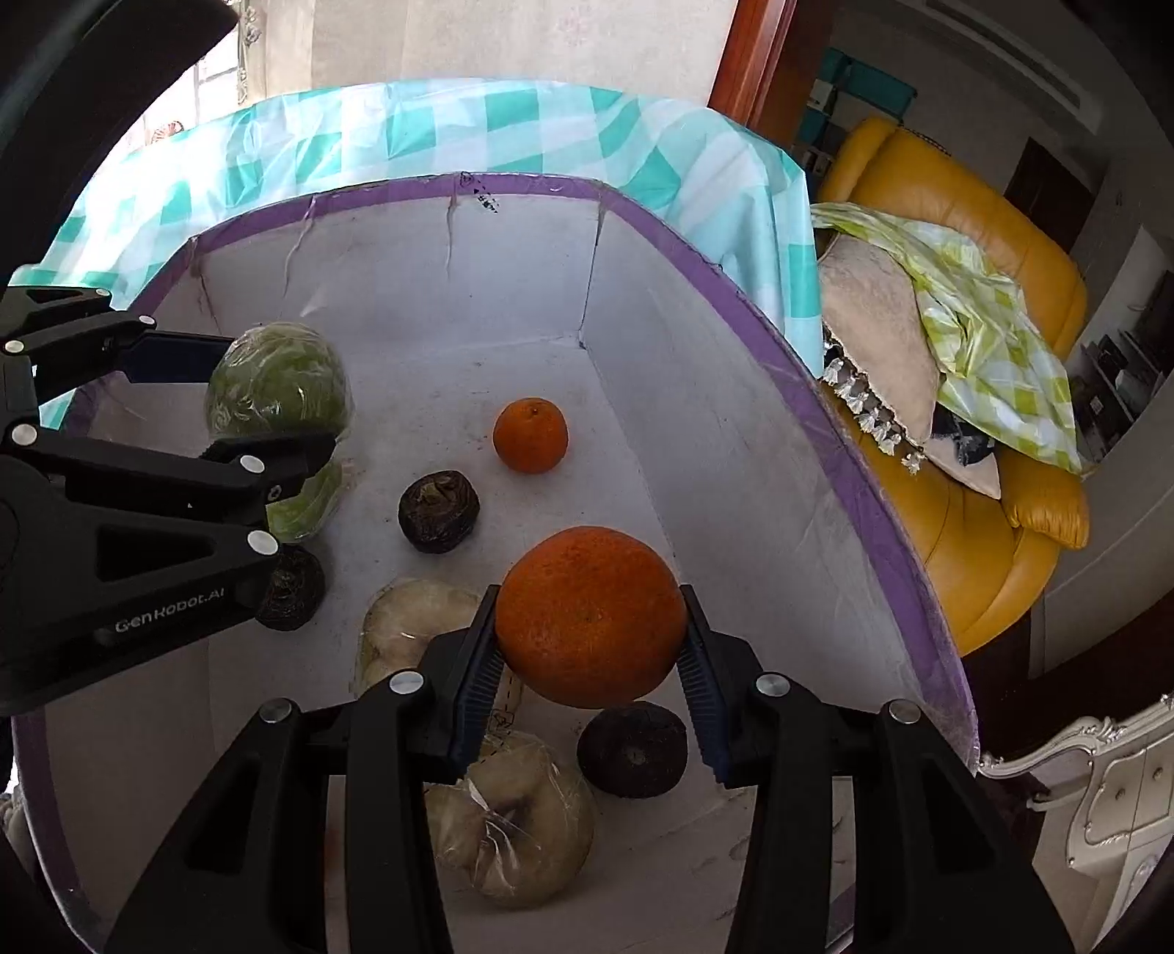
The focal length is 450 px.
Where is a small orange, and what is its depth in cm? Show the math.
Position in the image: (532, 428)
Endpoints: (522, 398), (537, 472)
Size in pixels = sqrt((537 - 522)**2 + (472 - 398)**2) = 76 px
Physical size ~ 3.7 cm
Distance from the camera = focal length * physical size / size in pixels = 450 * 3.7 / 76 = 21.9 cm
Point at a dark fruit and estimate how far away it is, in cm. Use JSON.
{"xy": [633, 750], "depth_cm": 14.3}
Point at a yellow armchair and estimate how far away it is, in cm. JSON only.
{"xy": [952, 521], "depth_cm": 59.1}
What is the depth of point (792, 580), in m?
0.141
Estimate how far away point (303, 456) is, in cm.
11.5
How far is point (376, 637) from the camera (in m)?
0.140
